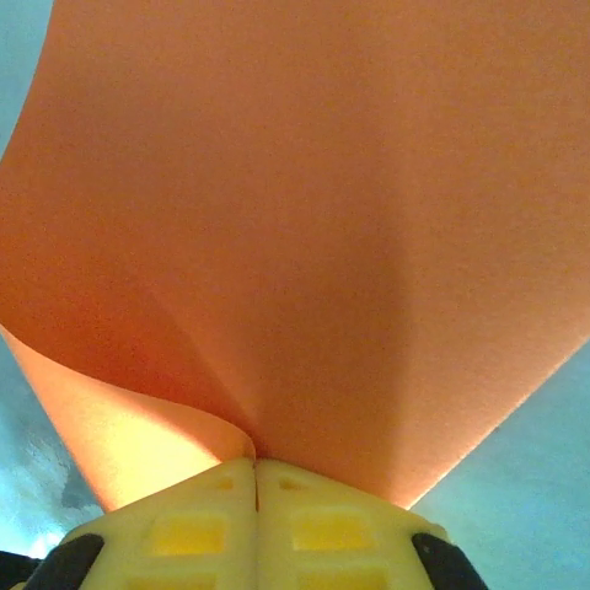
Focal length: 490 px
**Question:** Estimate the distance from the fingertips to the curled sheet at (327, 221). [cm]
**Answer:** Close to 5.3 centimetres.

